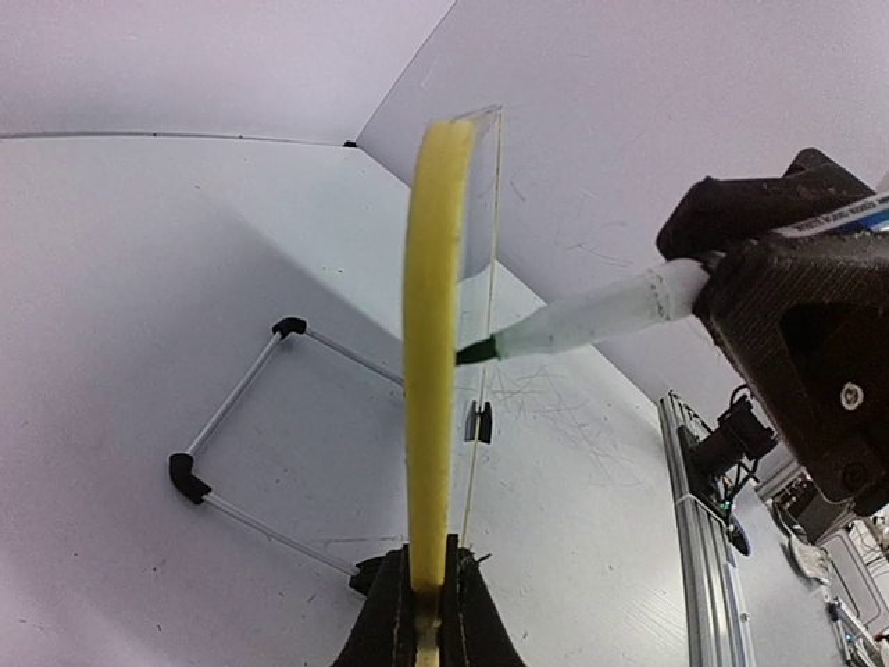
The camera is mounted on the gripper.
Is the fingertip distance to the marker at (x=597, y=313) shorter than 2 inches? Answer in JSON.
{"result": false}
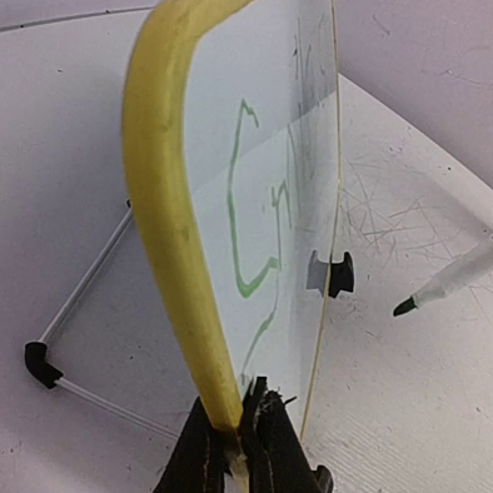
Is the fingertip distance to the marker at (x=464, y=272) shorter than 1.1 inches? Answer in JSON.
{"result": false}
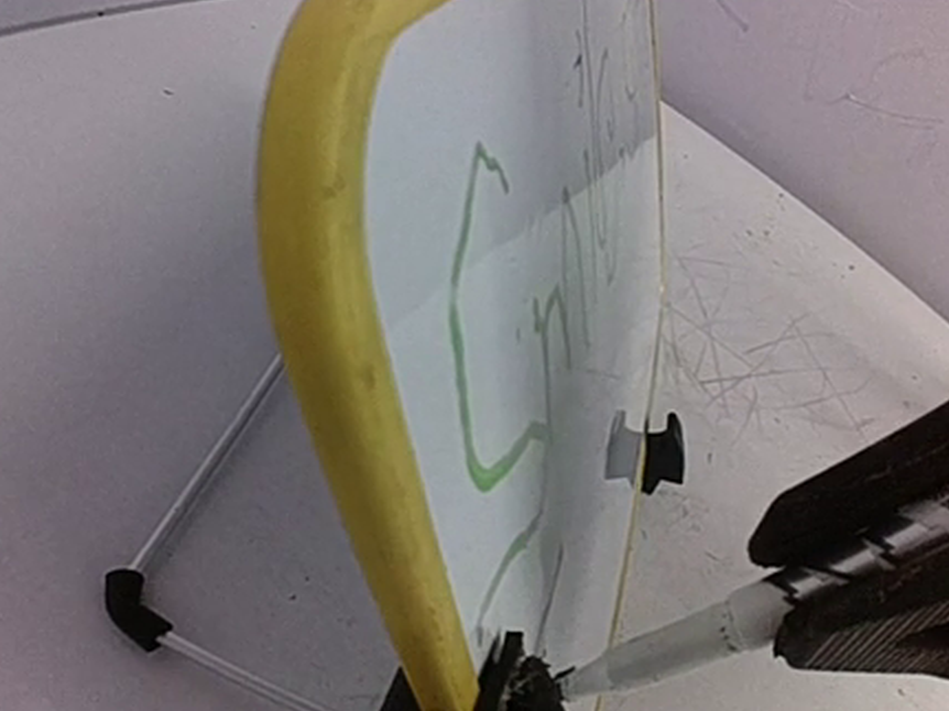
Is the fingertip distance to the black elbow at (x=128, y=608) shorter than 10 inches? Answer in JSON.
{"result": true}
